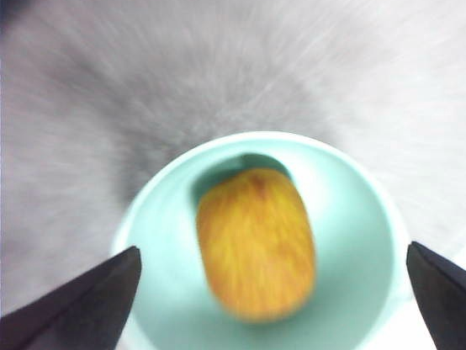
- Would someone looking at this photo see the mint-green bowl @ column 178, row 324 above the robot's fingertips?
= Nope.
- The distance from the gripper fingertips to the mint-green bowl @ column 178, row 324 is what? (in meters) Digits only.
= 0.088
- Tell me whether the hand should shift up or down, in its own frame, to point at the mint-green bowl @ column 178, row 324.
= down
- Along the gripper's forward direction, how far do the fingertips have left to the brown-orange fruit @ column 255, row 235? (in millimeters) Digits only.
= 40
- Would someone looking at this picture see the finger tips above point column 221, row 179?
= Nope.
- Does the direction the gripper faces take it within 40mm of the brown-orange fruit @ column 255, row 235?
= Yep.
